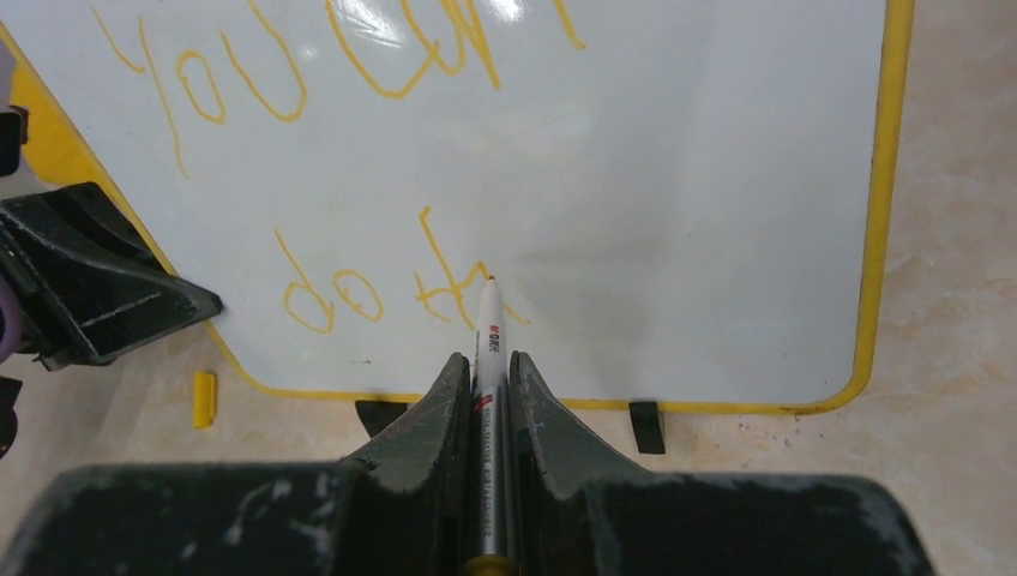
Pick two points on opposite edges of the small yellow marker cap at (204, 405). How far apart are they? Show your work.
Real span ≈ 4.0 cm
Edges: (204, 372), (204, 427)
Apparent span = 427 - 372 = 55 px
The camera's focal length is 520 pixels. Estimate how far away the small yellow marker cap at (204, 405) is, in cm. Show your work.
Distance = focal length * real span / apparent span = 520 * 4.0 / 55 = 37.8 cm
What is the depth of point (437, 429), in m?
0.091
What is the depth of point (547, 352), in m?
0.245
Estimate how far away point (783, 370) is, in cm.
21.0
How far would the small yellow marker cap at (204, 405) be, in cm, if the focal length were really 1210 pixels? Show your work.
Distance = focal length * real span / apparent span = 1210 * 4.0 / 55 = 88.0 cm
